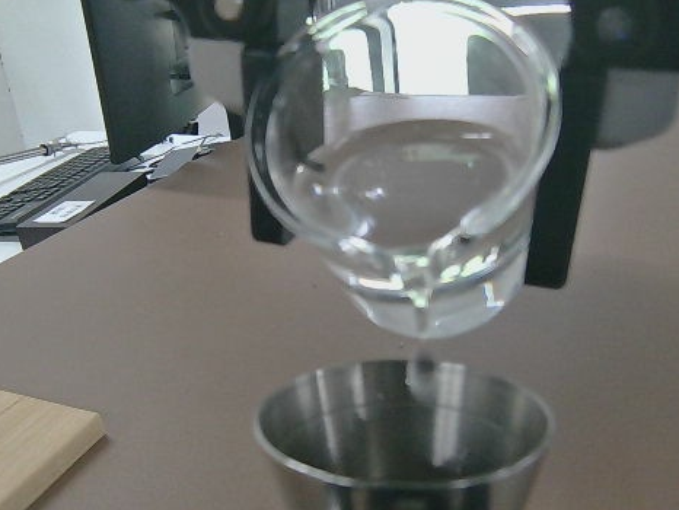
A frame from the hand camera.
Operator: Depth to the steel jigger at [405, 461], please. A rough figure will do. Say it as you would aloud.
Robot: five inches
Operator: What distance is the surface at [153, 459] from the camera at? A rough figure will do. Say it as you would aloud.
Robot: sixteen inches
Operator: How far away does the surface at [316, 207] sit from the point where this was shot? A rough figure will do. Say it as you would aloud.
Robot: five inches
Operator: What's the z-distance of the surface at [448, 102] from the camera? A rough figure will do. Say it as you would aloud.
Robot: five inches
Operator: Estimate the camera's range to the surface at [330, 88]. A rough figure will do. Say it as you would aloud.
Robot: five inches
